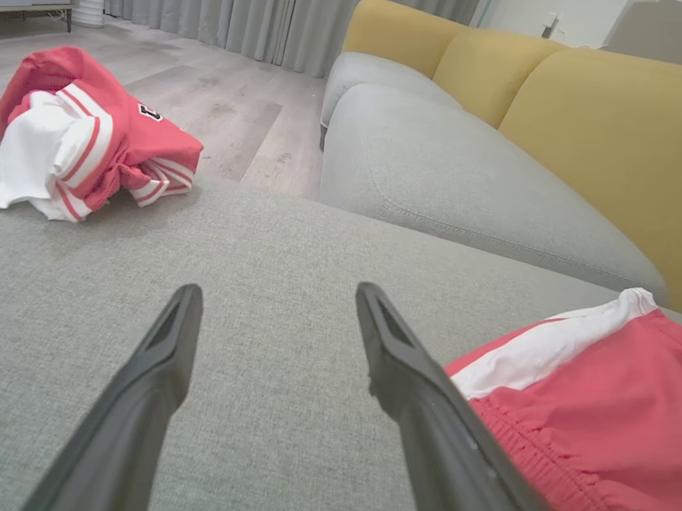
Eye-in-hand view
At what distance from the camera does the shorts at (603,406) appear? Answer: 0.221 m
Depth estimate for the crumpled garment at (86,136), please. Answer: 0.238 m
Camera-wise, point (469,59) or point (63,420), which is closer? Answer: point (63,420)
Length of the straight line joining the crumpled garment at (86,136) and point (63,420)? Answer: 0.184 m
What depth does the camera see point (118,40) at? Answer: 2.467 m
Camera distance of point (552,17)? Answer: 2.129 m
